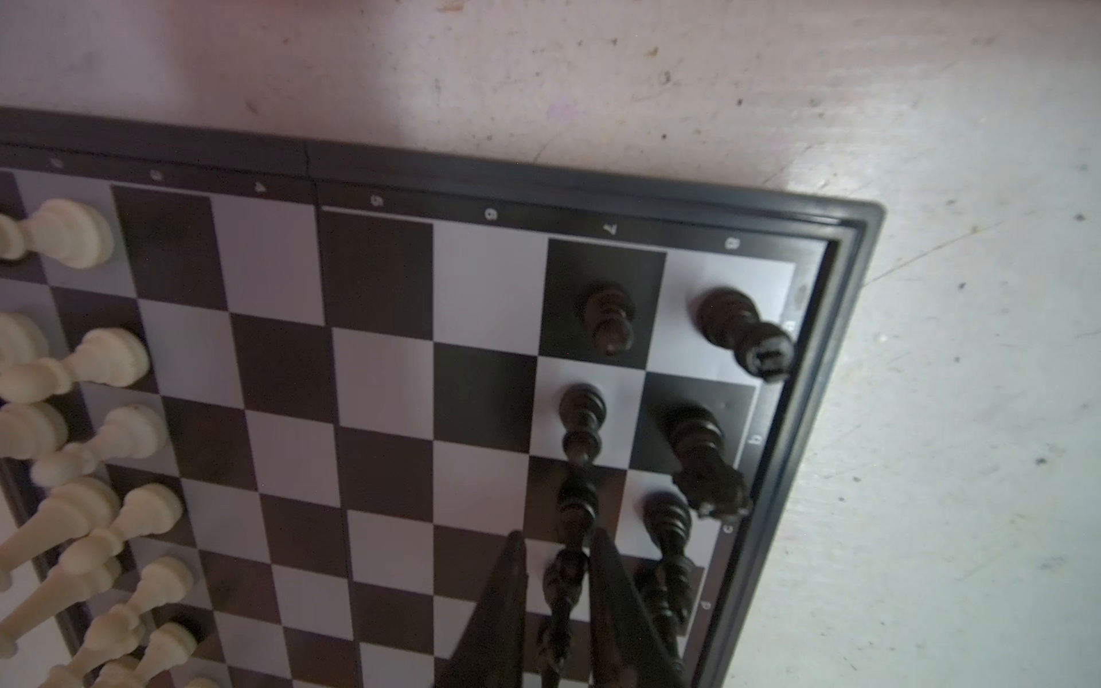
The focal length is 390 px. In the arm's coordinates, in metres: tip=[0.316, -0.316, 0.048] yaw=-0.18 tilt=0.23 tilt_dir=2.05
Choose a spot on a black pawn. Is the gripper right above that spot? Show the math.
Black pawn: at (566, 575)
Where the gripper would land: (557, 517)
Error right in the picture ≈ 0.003 m
Error up in the picture ≈ -0.013 m
Picture right, in the arm's axes = (cos(yaw), sin(yaw)) = (cos(-0.18), sin(-0.18)) = (0.984, -0.179)
Picture up, in the arm's axes = (-sin(yaw), cos(yaw)) = (0.179, 0.984)
Move = error right × picture right + error up × picture up = 0.003 × (0.984, -0.179) + (-0.013) × (0.179, 0.984) = (0.001, -0.013) m
New position = tip + move = (0.316, -0.316) + (0.001, -0.013) = (0.317, -0.329) m
Distance to move = √(0.001² + (-0.013)²) = 0.013 m
Lined up (within 0.02 m)? 0.013 < 0.02, so yes
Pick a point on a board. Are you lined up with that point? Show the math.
Board: at (382, 368)
Where the gripper would land: (557, 517)
Error right in the picture ≈ -0.048 m
Error up in the picture ≈ 0.039 m
Picture right, in the arm's axes = (cos(yaw), sin(yaw)) = (cos(-0.18), sin(-0.18)) = (0.984, -0.179)
Picture up, in the arm's axes = (-sin(yaw), cos(yaw)) = (0.179, 0.984)
Move = error right × picture right + error up × picture up = -0.048 × (0.984, -0.179) + 0.039 × (0.179, 0.984) = (-0.040, 0.047) m
New position = tip + move = (0.316, -0.316) + (-0.040, 0.047) = (0.276, -0.269) m
Distance to move = √((-0.040)² + 0.047²) = 0.062 m
Lined up (within 0.02 m)? 0.062 ≥ 0.02, so no
